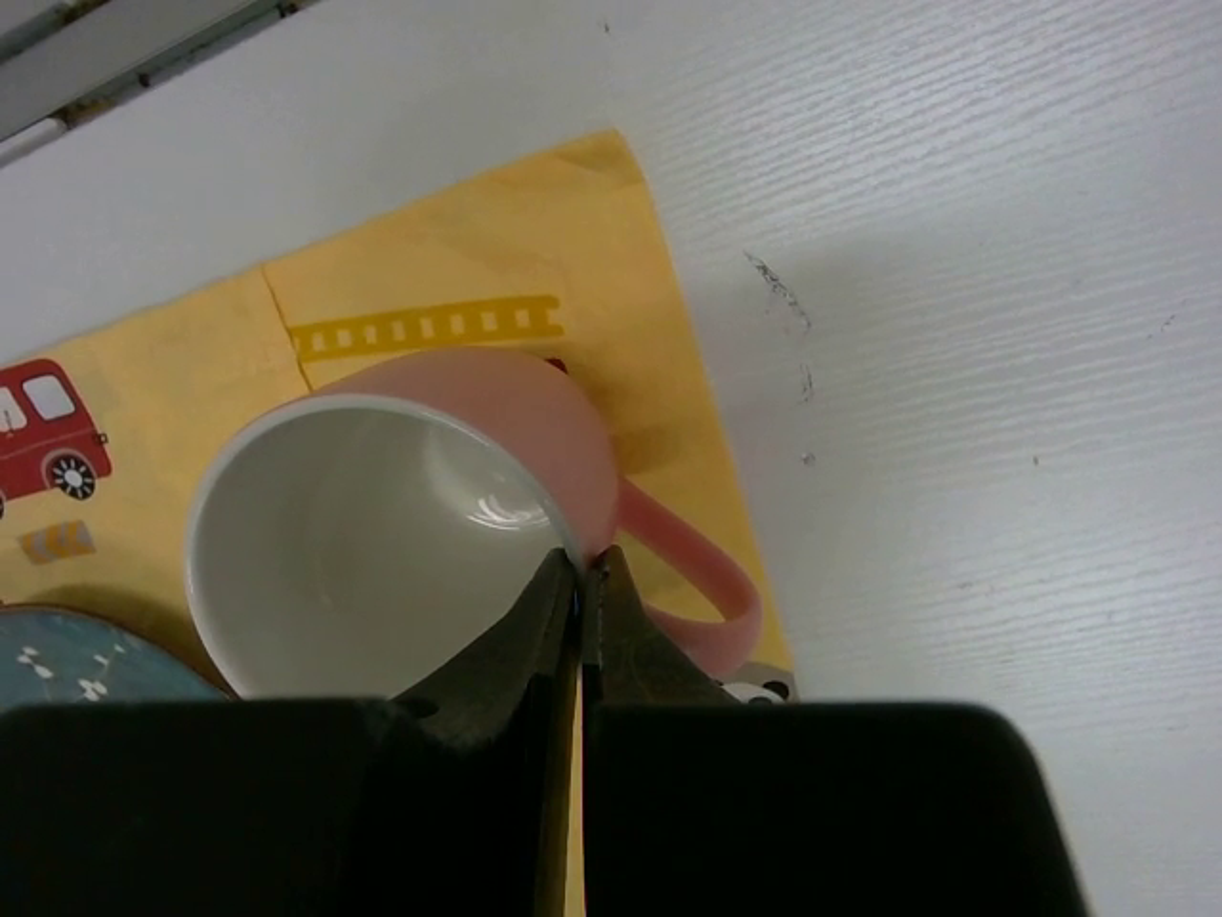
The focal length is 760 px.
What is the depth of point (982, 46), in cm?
18.2
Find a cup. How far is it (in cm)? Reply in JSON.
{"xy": [379, 516], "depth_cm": 20.3}
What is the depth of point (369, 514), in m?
0.20
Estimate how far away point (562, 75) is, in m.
0.21
